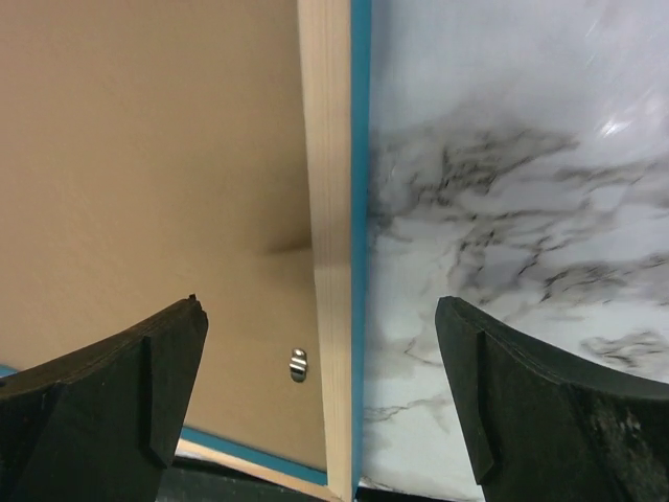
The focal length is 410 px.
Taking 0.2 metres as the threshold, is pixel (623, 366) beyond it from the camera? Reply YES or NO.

NO.

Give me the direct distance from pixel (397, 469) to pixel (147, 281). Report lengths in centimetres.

17.8 centimetres.

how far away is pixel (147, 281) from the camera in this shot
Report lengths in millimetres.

214 millimetres.

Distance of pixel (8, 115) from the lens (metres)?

0.185 metres.

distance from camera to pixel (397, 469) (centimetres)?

24.2 centimetres.

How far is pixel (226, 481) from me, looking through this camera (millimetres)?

331 millimetres.

